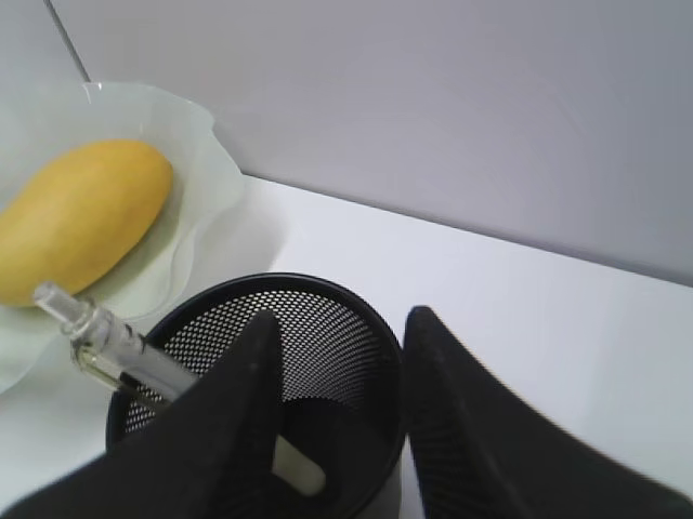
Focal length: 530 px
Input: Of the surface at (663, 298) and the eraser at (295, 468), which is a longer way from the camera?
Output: surface at (663, 298)
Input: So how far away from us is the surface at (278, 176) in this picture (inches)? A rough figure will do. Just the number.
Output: 13
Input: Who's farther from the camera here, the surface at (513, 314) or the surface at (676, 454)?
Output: surface at (513, 314)
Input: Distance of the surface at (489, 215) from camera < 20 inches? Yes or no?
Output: yes
